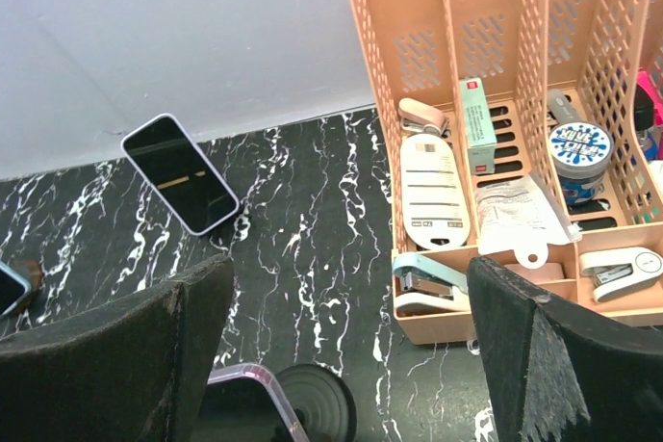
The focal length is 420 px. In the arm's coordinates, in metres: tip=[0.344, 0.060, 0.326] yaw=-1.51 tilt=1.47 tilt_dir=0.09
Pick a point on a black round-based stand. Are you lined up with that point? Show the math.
Black round-based stand: pixel (317, 391)
Where the gripper would land if lowered straight down: (448, 406)
Error right in the image ≈ -0.131 m
Error up in the image ≈ 0.020 m
Image right, in the arm's axes = (cos(yaw), sin(yaw)) = (cos(-1.51), sin(-1.51)) = (0.061, -0.998)
Image up, in the arm's axes = (-sin(yaw), cos(yaw)) = (0.998, 0.061)
Move = error right × image right + error up × image up = -0.131 × (0.061, -0.998) + 0.020 × (0.998, 0.061) = (0.012, 0.132) m
Target = tip + move = (0.344, 0.060) + (0.012, 0.132) = (0.356, 0.192) m
Distance to move = √(0.012² + 0.132²) = 0.133 m
Lined up (within 0.02 m)? 0.133 ≥ 0.02, so no
